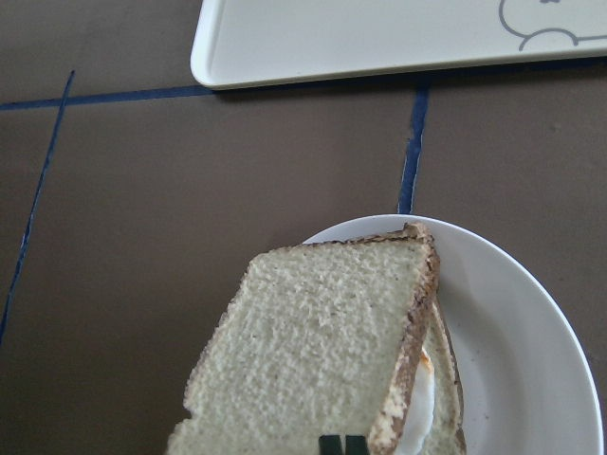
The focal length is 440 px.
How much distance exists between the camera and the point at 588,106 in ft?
0.805

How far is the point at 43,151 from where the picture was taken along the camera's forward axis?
1.599 feet

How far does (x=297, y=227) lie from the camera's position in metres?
0.315

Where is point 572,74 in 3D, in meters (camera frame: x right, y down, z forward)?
(0.155, -0.088, 0.253)

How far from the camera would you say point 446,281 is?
238 mm

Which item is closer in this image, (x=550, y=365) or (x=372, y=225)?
(x=550, y=365)

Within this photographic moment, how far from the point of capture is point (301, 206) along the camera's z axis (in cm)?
31.8

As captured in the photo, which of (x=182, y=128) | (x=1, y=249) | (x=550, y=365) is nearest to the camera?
(x=550, y=365)

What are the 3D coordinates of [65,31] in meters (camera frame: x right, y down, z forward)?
(-0.285, -0.232, 0.521)

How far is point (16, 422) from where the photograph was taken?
40.8 centimetres

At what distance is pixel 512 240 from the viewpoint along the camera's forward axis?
0.248 metres

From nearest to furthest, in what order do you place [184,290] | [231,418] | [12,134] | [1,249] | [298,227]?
[231,418]
[298,227]
[184,290]
[1,249]
[12,134]

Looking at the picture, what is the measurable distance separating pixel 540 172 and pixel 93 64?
456 millimetres

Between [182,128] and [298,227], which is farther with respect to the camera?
[182,128]

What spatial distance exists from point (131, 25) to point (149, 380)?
360 mm

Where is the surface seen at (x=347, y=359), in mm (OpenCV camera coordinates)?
(18, 56, 184)

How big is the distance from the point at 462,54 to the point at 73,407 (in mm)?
415

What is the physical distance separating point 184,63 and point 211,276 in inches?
8.13

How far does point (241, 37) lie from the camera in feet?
1.244

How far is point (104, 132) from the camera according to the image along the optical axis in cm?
44.3

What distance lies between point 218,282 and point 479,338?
191 millimetres

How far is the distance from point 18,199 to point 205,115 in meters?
0.265

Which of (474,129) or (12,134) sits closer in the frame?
(474,129)
